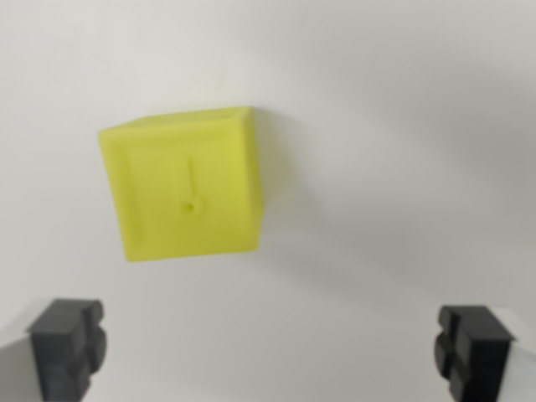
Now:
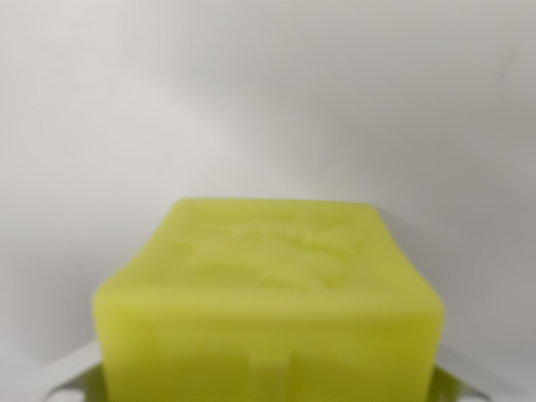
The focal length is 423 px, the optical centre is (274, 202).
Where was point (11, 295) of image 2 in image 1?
[57, 187]
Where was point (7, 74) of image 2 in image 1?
[41, 60]
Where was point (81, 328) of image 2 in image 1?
[99, 203]
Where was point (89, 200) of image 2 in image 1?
[93, 125]
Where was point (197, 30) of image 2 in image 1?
[136, 22]
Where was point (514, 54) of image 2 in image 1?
[305, 11]
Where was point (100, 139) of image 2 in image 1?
[94, 89]
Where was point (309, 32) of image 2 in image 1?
[195, 14]
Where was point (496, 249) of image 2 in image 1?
[322, 124]
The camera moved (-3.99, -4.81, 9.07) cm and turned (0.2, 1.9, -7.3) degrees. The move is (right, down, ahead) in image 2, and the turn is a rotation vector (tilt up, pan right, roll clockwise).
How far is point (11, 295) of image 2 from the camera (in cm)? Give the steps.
In image 1: (57, 187)
Lens distortion: small
With the camera's turn undone = (57, 187) rotated by (-0.2, -1.9, 7.3) degrees = (43, 159)
Parallax in y = 159 − 295 = -136 px
Pixels from centre = 159 − 202 = -43 px
Depth = (focal length × move down − pixels from centre × move ahead) / parallax = (423 × (-4.81) − (-43) × 9.07) / (-136) = (-2034.63 − (-390.01)) / (-136) = -1644.62 / (-136) = 12.1 cm
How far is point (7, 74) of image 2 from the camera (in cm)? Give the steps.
In image 1: (41, 60)
Lens distortion: small
With the camera's turn undone = (41, 60) rotated by (-0.2, -1.9, 7.3) degrees = (43, 29)
Parallax in y = 29 − 74 = -45 px
Pixels from centre = 29 − 202 = -173 px
Depth = (focal length × move down − pixels from centre × move ahead) / parallax = (423 × (-4.81) − (-173) × 9.07) / (-45) = (-2034.63 − (-1569.11)) / (-45) = -465.52 / (-45) = 10.3 cm
